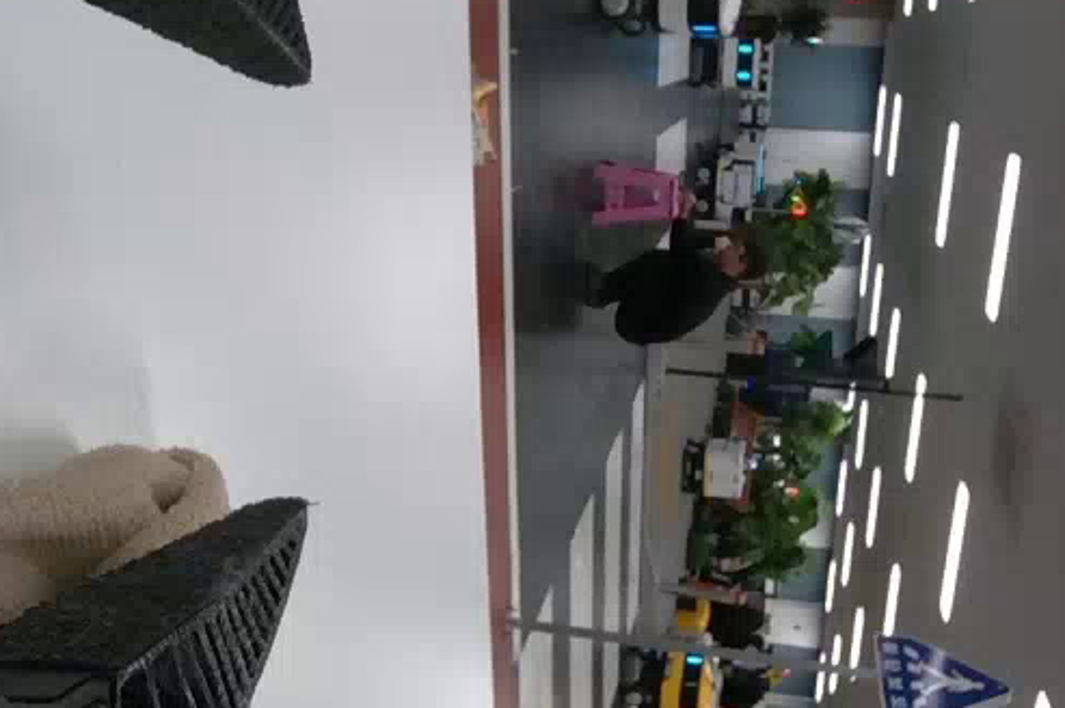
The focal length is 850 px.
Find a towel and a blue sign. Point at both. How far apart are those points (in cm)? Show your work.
Towel: pixel (35, 536), depth ≈ 21.0 cm
Blue sign: pixel (929, 691), depth ≈ 324.8 cm
Difference in the image plane ≈ 195.3 cm
Depth difference = 324.8 - 21.0 = 303.8 cm
Distance = √(difference in the image plane² + depth difference²) = √(195.3² + 303.8²) = 361.2 cm
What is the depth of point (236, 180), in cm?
34.1
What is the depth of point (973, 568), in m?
6.637
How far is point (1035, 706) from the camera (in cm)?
485.3
